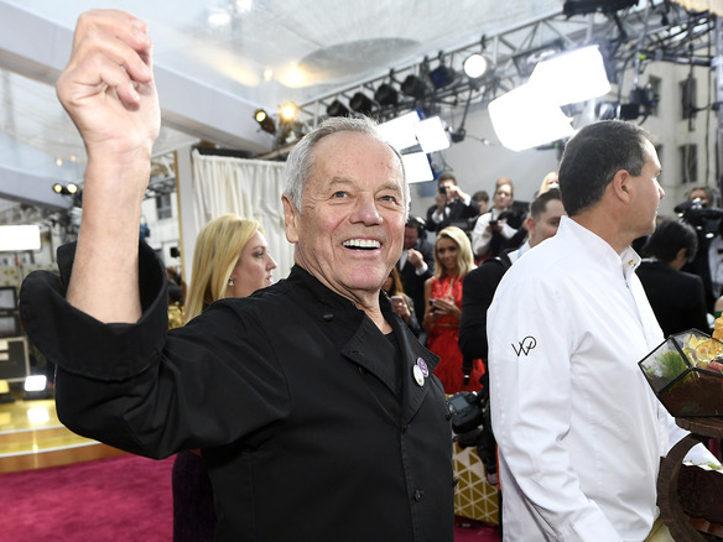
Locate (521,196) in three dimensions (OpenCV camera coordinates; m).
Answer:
(3.47, -1.62, 13.75)

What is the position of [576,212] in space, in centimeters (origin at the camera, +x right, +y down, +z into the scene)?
(56, -15, 164)

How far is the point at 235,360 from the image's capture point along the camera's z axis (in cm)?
82

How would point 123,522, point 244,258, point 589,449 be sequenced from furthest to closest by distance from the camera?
point 123,522 > point 244,258 > point 589,449

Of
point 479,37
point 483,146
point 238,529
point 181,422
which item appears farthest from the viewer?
point 483,146

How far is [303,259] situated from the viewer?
3.69ft

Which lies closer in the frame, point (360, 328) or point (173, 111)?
point (360, 328)

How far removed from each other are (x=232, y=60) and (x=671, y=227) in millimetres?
5329

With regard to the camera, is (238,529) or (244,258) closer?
(238,529)

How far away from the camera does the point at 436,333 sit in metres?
4.27

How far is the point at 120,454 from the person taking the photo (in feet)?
19.7

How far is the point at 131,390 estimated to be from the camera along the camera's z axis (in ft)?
2.18

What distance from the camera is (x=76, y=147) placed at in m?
10.7

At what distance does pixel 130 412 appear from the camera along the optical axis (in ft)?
2.19

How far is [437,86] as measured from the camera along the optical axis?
7357mm

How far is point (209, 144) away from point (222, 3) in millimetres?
2750

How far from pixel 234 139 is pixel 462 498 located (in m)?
6.02

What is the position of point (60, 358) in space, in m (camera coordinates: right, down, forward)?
(-0.30, 0.09, 0.63)

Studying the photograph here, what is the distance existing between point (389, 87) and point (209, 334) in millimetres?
7135

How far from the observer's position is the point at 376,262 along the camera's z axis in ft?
3.64

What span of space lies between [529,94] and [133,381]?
498cm

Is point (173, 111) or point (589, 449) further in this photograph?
point (173, 111)

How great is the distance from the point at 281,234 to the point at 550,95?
4288 millimetres
